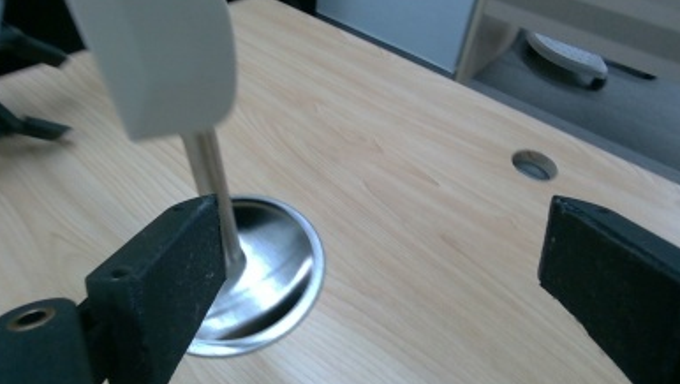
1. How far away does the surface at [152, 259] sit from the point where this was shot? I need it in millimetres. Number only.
67
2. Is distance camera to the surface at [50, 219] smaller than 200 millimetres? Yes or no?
no
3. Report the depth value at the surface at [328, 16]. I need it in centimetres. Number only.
183.9
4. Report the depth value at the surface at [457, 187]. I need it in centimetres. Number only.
38.8
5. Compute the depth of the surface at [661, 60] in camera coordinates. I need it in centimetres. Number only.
110.9
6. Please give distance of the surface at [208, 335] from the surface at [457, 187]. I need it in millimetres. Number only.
264
